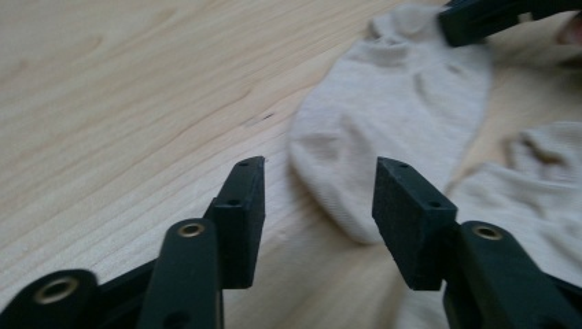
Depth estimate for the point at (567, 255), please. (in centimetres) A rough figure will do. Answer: 13 cm
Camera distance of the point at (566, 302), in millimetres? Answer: 48 mm
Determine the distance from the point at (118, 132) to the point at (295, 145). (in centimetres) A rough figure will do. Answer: 9 cm
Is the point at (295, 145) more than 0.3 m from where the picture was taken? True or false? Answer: false
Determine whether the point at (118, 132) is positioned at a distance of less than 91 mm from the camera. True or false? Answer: false
